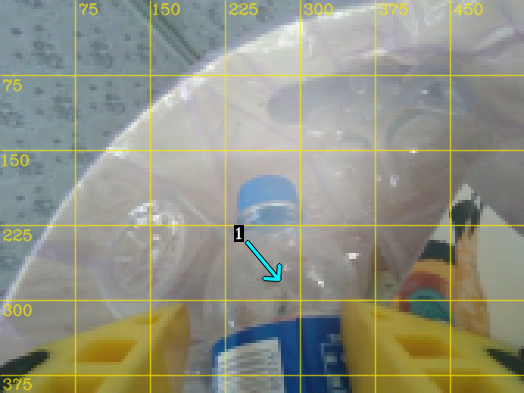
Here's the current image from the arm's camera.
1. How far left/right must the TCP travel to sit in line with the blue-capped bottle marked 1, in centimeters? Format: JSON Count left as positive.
{"left_cm": -0.4}
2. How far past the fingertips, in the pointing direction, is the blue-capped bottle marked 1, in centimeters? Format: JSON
{"estimate_cm": 0.8}
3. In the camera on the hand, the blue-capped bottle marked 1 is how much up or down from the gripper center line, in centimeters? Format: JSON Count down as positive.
{"down_cm": -0.7}
